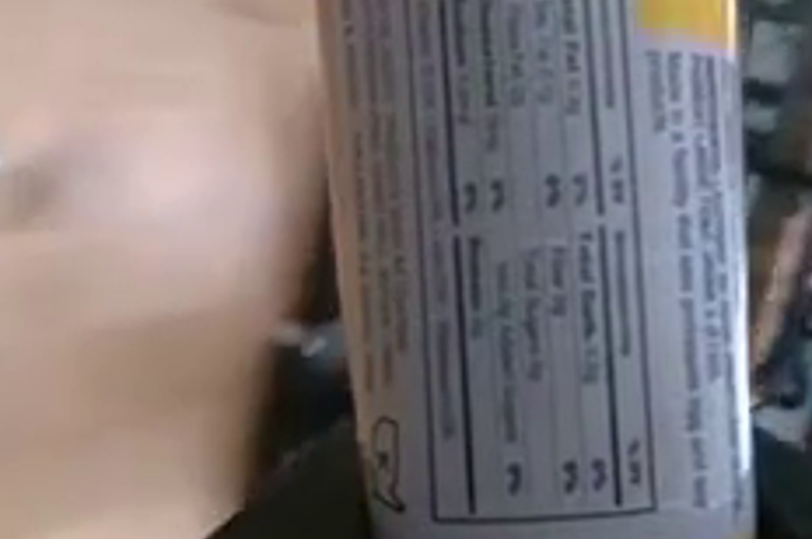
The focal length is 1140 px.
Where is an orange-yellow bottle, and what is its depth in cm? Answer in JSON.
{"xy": [526, 215], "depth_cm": 8.1}
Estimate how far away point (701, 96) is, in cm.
8.5
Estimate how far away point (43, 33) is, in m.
0.417
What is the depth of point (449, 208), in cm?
8.2
